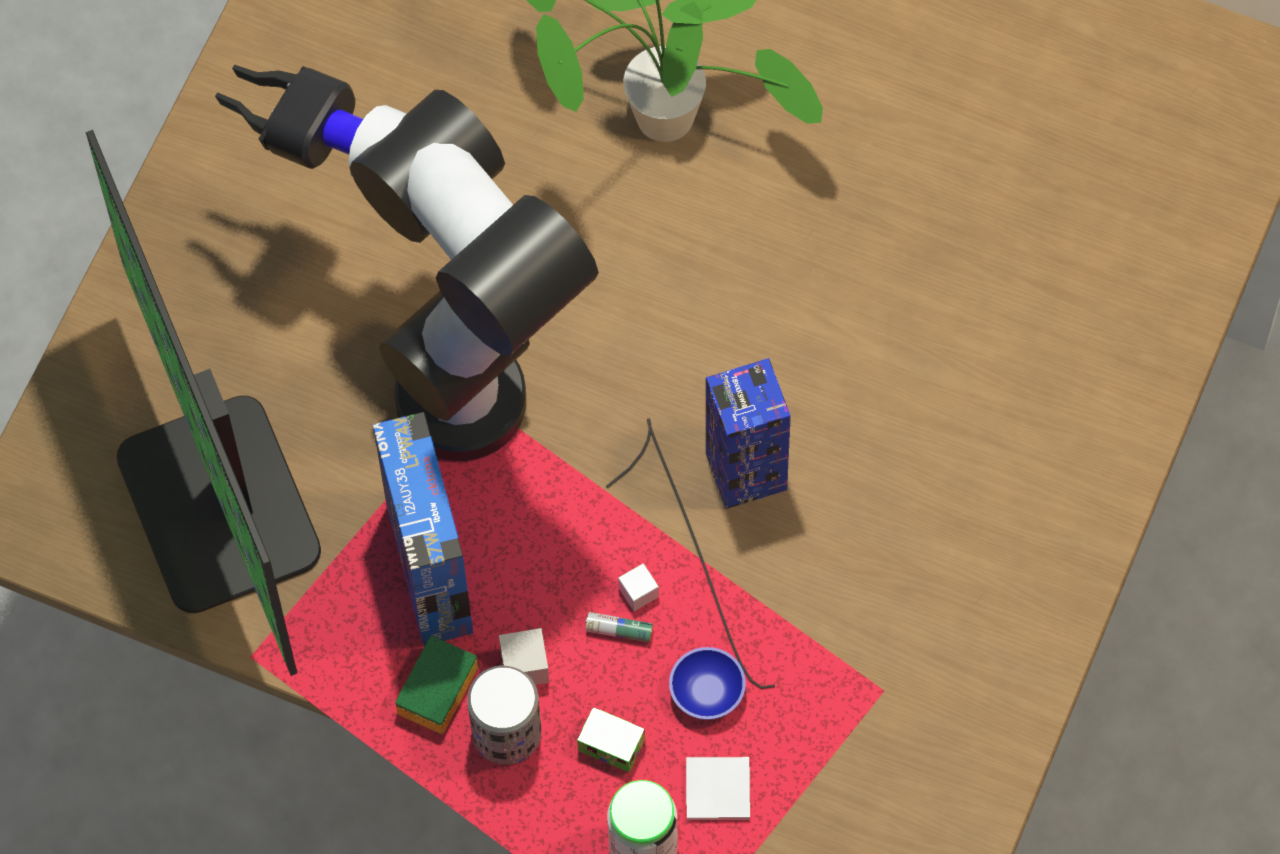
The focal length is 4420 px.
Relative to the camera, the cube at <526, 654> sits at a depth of 4.68 metres.
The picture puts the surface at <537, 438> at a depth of 4.83 metres.
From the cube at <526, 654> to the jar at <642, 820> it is 0.26 metres.
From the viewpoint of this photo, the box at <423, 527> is 4.54 metres away.
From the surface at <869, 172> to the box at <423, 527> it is 0.74 metres.
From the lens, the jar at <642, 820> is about 4.52 metres away.
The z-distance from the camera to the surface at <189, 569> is 4.76 metres.
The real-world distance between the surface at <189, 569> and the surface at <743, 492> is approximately 0.60 metres.
